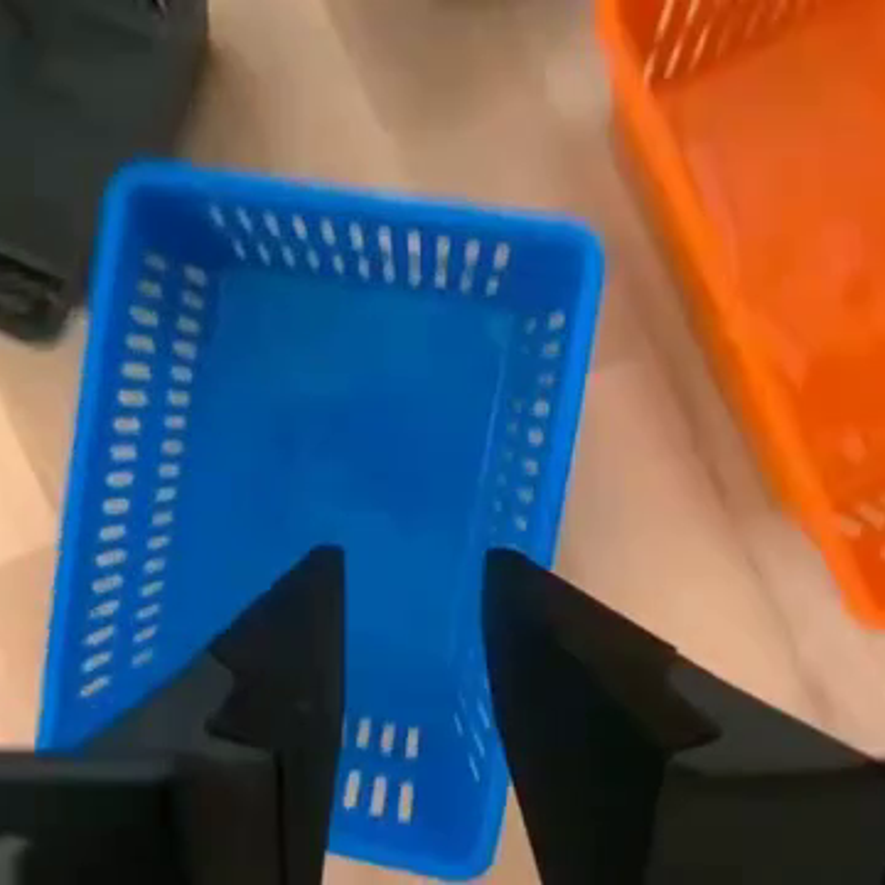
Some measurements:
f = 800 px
Poking the orange basket at (881,143) so it moves toward the image's vertical centre line: left or right side?
[a] right
[b] left

[a]

Bucketing x into two bins where bin 0 is the right half, which does the part of the orange basket at (881,143) fall in, column 0 or column 1?
[a] column 0
[b] column 1

[a]

